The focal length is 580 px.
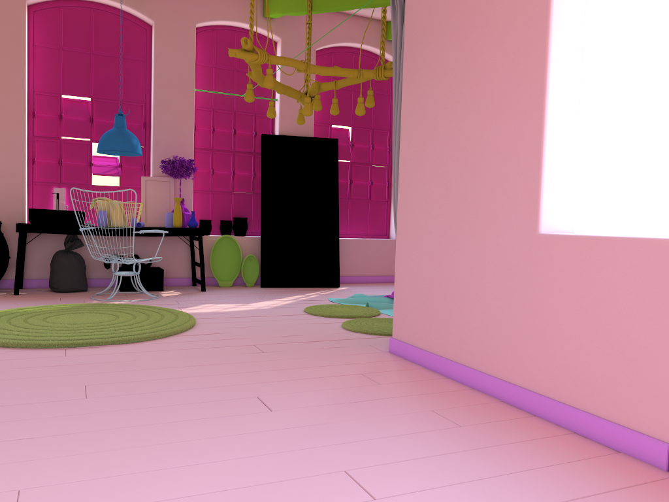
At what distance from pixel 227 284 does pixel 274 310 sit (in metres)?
2.18

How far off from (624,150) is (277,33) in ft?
20.5

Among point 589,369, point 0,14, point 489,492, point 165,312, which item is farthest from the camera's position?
point 0,14

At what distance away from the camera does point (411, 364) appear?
394 centimetres

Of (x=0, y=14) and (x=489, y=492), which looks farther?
(x=0, y=14)

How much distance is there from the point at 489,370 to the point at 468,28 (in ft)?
6.68

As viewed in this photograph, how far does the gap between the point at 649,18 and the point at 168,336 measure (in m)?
3.91

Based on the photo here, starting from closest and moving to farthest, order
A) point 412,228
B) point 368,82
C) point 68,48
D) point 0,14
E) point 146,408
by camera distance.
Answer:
point 146,408, point 412,228, point 0,14, point 68,48, point 368,82

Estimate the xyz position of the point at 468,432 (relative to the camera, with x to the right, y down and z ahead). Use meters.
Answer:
(0.62, 0.81, 2.68)

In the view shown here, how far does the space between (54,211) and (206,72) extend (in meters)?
2.95

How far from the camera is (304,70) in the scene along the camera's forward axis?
17.9ft

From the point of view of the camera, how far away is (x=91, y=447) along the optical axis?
2.36 meters

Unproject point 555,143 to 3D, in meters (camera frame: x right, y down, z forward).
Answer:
(1.13, -0.58, 2.97)

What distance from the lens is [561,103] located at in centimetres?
297

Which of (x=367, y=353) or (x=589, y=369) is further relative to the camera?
(x=367, y=353)

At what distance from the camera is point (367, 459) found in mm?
2334

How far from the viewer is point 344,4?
582cm

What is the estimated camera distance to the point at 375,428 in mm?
2690

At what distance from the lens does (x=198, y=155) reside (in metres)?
8.25

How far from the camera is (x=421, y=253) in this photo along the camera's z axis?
3942 mm

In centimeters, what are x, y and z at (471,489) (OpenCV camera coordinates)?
(49, 84, 209)

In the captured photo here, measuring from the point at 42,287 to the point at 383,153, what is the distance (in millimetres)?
5405
